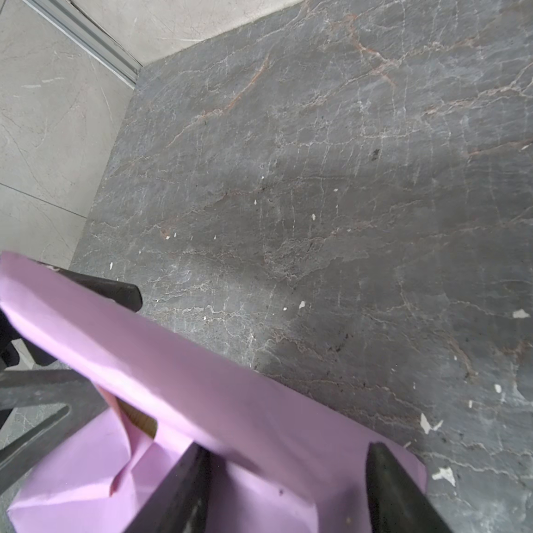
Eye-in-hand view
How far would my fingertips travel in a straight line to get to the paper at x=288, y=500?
0.8 inches
